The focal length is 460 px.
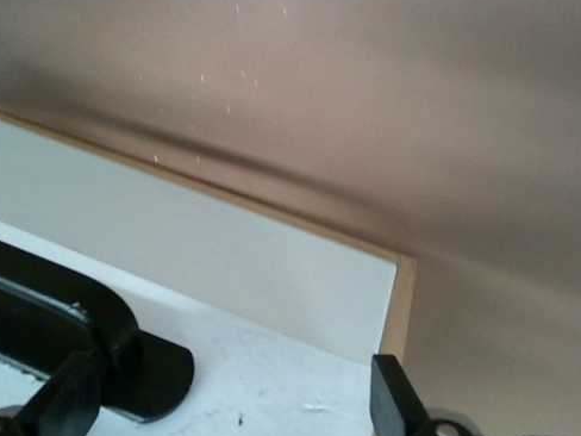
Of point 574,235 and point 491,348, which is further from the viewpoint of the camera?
point 491,348

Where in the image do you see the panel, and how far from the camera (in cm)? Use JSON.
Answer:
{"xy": [281, 397], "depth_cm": 18.7}

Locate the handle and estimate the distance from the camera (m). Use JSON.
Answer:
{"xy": [6, 303], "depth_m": 0.166}

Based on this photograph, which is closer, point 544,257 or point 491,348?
point 544,257

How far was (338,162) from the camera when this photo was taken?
257 mm

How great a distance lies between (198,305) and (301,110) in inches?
4.50

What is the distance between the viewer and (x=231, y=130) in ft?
0.88

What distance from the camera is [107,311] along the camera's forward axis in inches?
6.38

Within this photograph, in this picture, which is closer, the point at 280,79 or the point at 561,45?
the point at 561,45

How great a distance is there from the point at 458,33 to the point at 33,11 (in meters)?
0.24

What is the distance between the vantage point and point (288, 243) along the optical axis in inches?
10.22

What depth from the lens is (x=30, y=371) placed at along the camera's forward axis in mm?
170

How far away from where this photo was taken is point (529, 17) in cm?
18.9

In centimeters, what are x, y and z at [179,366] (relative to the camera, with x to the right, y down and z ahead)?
(-4.4, 5.8, 18.2)

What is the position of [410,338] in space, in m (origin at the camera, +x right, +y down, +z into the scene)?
(0.081, 0.081, 0.319)

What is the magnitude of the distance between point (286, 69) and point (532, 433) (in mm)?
303

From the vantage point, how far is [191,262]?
23.3 centimetres

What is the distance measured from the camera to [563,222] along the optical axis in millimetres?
237

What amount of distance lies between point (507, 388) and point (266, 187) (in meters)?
0.21
